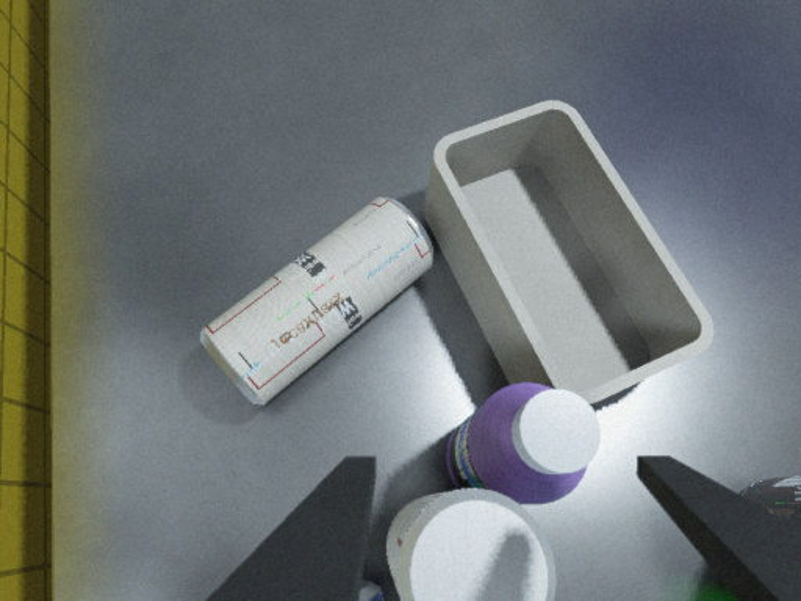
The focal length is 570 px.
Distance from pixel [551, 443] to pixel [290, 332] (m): 0.15 m
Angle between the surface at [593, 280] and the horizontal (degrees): 0 degrees
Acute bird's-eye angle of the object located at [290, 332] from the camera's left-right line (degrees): 42 degrees
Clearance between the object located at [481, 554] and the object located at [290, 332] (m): 0.09 m
